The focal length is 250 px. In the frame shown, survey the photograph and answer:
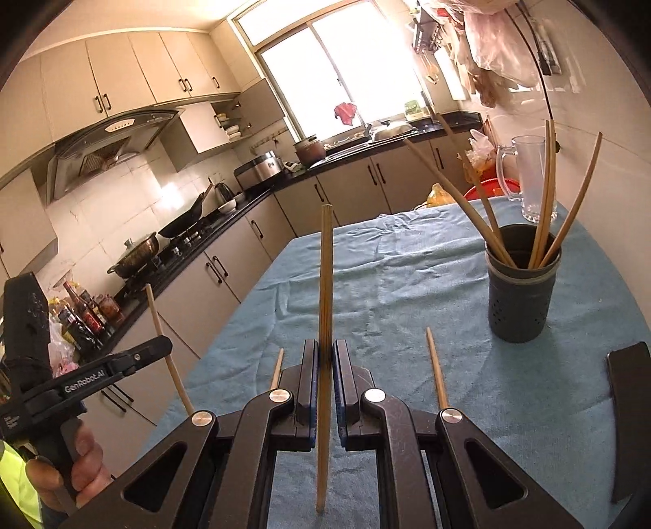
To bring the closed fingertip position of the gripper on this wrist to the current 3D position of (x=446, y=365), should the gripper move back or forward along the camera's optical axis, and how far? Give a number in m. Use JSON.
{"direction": "forward", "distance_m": 0.100}

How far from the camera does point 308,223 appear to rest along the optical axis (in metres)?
1.747

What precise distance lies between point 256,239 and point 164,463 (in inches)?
59.22

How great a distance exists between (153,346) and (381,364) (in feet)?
0.771

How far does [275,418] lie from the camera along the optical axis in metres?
0.070

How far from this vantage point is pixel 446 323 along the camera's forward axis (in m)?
0.271

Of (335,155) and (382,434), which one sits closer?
(382,434)

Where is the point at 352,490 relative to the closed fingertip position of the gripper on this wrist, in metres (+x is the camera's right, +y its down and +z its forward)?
(0.027, 0.147, 0.032)

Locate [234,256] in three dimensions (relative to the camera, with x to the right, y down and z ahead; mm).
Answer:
(-470, -136, 1308)

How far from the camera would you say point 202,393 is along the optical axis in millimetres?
340

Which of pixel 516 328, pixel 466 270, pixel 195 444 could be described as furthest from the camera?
pixel 466 270

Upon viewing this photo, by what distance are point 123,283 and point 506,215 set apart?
1.720 meters

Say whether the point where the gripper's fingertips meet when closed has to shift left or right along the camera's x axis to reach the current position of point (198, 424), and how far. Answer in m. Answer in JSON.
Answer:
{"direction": "left", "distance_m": 0.038}

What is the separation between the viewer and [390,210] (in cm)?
148.8

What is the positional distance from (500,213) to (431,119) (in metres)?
1.481

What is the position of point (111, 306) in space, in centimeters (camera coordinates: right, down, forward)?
(-99.5, 11.7, 87.2)

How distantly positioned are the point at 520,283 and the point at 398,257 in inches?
10.38

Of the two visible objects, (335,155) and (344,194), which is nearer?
(344,194)

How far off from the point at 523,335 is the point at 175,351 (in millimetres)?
1137

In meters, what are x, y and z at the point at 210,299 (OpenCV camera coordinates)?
(-0.537, 0.087, 1.133)

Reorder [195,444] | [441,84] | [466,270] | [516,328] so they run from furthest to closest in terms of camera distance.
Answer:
1. [441,84]
2. [466,270]
3. [516,328]
4. [195,444]

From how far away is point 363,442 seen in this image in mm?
66

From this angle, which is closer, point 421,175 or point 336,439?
point 336,439

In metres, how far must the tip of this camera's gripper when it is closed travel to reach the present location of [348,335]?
0.205

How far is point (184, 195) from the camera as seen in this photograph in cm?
160.7

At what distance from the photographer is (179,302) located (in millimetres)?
977

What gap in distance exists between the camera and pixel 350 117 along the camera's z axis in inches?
58.32
